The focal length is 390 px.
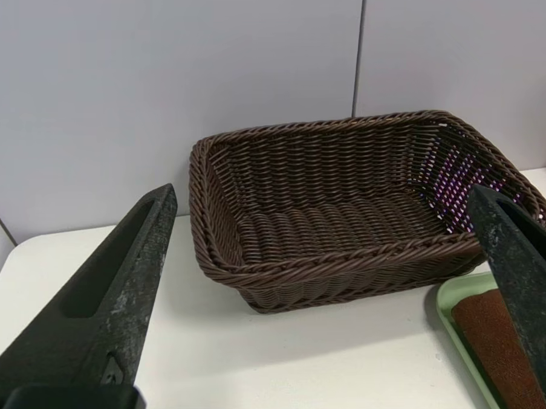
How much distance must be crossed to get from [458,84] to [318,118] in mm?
162

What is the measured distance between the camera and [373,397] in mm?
305

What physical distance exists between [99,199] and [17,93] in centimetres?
13.6

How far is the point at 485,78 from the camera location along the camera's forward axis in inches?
16.87

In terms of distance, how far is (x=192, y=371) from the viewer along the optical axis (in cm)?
33.1

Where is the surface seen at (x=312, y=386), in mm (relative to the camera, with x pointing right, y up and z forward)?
(32, -148, 315)

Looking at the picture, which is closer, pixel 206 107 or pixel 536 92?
pixel 206 107

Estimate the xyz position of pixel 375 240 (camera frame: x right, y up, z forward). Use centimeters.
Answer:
(11.3, -3.9, 42.2)

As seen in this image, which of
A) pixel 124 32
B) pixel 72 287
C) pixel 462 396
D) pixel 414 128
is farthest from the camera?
pixel 414 128

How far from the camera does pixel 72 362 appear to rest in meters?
0.064

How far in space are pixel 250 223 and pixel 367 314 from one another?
16.6 cm

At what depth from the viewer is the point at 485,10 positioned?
0.379 m

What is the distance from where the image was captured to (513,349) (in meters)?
0.278

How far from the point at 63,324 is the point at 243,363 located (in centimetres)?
28.7

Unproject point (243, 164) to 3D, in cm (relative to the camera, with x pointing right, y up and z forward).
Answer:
(-3.1, 4.5, 43.1)

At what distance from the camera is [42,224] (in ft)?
1.526

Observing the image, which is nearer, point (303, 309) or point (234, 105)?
point (303, 309)

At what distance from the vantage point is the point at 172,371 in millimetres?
333

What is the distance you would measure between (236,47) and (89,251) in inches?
10.94

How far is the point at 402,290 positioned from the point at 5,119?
0.417m

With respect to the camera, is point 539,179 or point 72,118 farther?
point 539,179

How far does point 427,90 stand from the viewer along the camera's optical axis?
427 mm

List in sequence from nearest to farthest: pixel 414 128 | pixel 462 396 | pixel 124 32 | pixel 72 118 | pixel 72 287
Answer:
pixel 72 287
pixel 462 396
pixel 124 32
pixel 72 118
pixel 414 128
